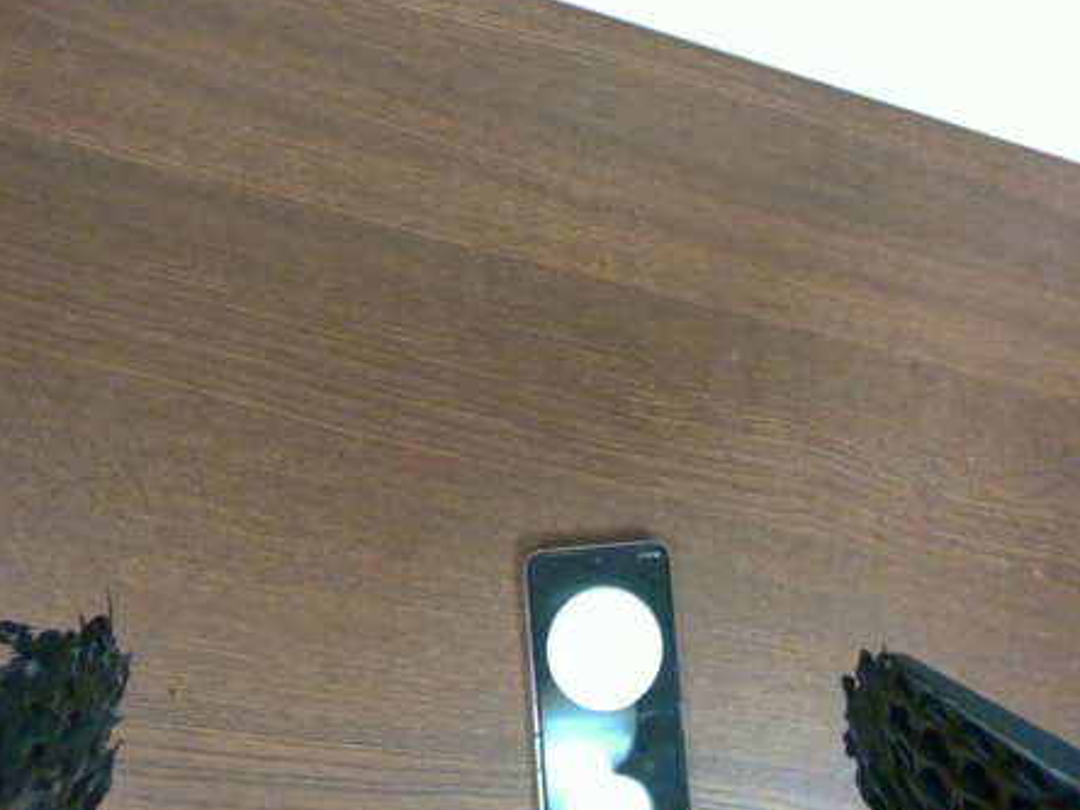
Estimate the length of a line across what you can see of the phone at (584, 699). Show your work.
Real span: about 7.2 cm
Endpoints: (532, 704), (680, 692)
Span in the image = sqrt((680 - 532)^2 + (704 - 692)^2) = 148 px
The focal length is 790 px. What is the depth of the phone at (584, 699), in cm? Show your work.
Distance = focal length * real span / span in the image = 790 * 7.2 / 148 = 38.4 cm
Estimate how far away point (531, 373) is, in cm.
39.0
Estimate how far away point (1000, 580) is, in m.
0.42
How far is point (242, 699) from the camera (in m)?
0.34
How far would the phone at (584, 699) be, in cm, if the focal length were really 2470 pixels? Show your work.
Distance = focal length * real span / span in the image = 2470 * 7.2 / 148 = 120.2 cm
